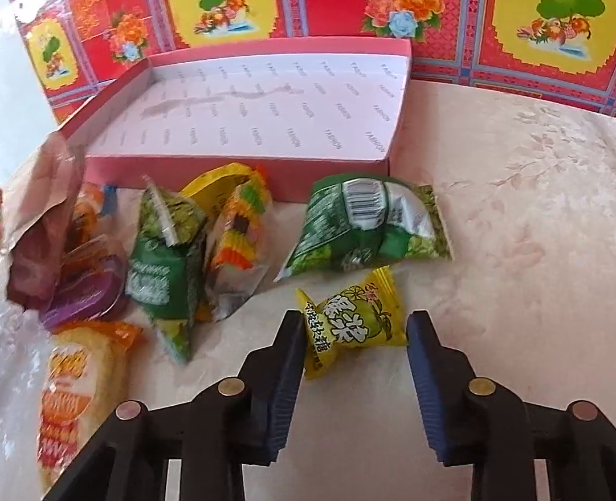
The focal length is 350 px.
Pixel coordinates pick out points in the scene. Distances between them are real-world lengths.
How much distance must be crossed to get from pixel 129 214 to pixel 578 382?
0.247m

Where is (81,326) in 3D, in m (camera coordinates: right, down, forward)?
(-0.102, 0.035, 0.129)

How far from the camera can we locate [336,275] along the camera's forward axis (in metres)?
0.149

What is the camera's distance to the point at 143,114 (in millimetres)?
280

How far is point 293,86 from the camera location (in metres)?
0.265

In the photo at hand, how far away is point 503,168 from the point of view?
0.175 meters

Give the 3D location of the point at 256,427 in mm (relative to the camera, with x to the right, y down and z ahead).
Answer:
(-13, 39, 71)

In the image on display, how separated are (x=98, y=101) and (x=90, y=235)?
0.597ft

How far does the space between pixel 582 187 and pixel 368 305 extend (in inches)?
5.97

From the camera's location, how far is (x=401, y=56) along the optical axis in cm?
24.7

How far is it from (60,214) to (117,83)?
0.786ft

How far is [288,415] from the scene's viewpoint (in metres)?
0.084

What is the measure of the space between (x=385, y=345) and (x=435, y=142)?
139 millimetres

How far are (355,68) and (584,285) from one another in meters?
0.244

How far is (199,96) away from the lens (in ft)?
0.923

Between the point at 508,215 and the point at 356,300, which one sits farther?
the point at 508,215

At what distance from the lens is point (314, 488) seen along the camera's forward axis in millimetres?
98

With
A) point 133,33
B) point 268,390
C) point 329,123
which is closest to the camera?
point 268,390

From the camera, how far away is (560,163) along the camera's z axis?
0.170 meters

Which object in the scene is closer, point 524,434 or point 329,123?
point 524,434

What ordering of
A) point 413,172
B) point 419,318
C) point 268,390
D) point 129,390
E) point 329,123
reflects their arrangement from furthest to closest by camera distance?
point 329,123, point 413,172, point 129,390, point 419,318, point 268,390

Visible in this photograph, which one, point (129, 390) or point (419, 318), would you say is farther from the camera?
point (129, 390)

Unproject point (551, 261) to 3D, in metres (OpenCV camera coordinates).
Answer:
(0.111, 0.007, 0.133)
